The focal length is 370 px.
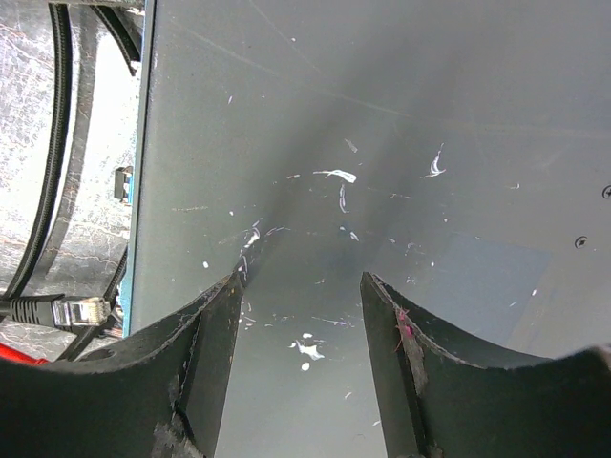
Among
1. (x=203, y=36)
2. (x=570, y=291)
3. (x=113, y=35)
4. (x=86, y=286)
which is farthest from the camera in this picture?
(x=86, y=286)

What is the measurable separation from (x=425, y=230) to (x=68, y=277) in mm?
177

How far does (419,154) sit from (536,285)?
88 millimetres

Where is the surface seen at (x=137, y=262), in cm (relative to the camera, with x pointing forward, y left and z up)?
(14.7, 6.5, -1.3)

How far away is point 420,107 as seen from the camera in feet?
0.442

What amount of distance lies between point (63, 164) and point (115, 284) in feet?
0.213

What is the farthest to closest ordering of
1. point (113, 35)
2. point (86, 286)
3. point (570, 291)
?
point (86, 286), point (570, 291), point (113, 35)

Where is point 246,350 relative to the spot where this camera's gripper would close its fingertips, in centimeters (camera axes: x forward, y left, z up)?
(1.6, 2.3, -3.3)

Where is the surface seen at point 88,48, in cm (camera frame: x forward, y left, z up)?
(15.4, 9.0, 7.6)

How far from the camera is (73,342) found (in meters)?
0.202

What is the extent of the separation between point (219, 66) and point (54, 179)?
0.105 metres

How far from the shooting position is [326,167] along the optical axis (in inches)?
5.50

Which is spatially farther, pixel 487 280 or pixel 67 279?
pixel 67 279

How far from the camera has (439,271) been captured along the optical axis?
16.2 centimetres

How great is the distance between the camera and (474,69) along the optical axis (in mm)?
132

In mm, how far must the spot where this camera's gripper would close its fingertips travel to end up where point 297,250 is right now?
13

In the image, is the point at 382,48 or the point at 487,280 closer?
the point at 382,48

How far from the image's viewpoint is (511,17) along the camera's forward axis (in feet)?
0.415

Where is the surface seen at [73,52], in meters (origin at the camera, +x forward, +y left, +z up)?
(0.154, 0.096, 0.074)

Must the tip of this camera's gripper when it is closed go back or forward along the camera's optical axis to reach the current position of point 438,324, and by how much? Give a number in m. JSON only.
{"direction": "back", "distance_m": 0.057}

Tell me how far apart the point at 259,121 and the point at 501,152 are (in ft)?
0.308

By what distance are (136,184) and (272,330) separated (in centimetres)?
8.2

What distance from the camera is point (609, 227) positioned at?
0.162 m

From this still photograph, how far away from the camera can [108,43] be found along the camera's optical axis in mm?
154

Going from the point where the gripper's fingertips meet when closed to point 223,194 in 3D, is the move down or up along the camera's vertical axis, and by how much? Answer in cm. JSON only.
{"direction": "up", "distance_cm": 3.4}

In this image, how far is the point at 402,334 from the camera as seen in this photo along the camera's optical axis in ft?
0.293
